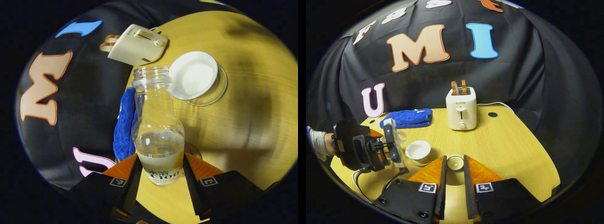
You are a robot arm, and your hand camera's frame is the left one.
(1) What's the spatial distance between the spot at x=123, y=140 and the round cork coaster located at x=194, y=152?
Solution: I get 257 millimetres.
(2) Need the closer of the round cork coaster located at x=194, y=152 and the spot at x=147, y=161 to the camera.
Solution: Pretty sure it's the spot at x=147, y=161.
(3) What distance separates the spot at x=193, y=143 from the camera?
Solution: Maybe 149 millimetres.
